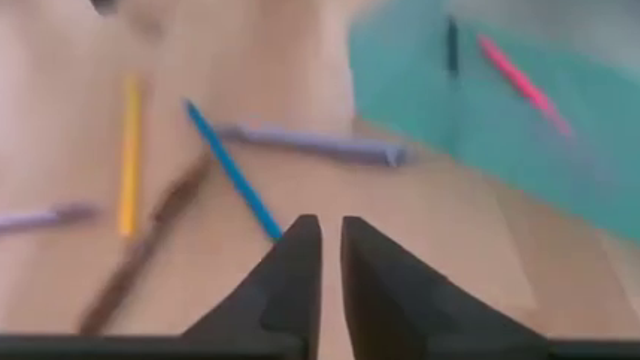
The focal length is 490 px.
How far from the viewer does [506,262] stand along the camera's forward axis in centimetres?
28.1

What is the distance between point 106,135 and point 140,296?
0.141m

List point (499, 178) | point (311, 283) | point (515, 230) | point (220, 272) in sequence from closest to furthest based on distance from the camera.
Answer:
point (311, 283) → point (220, 272) → point (515, 230) → point (499, 178)

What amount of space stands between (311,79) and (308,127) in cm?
5.8

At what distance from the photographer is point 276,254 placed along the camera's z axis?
0.086 m

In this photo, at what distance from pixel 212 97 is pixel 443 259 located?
20.9 cm

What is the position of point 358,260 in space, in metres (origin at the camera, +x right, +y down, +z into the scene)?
(0.007, 0.015, 0.092)

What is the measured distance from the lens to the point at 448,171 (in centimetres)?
32.7

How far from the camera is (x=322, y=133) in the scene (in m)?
0.349

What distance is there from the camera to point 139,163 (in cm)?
32.4

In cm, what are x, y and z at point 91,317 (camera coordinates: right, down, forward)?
(-11.9, 7.2, 24.6)

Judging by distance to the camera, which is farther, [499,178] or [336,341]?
[499,178]

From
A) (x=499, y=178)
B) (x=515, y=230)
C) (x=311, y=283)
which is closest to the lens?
(x=311, y=283)

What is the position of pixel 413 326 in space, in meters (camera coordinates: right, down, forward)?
(0.013, 0.020, 0.068)

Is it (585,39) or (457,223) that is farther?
(585,39)

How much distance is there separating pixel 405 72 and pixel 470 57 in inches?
5.14

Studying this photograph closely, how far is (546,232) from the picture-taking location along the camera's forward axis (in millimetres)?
296

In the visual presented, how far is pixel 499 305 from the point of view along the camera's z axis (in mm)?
263

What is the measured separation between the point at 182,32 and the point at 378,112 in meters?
0.208

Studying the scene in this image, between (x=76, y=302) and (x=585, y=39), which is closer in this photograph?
(x=76, y=302)

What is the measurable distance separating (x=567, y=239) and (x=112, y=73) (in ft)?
1.162

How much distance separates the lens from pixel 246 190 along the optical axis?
0.305 meters

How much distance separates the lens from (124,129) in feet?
1.138
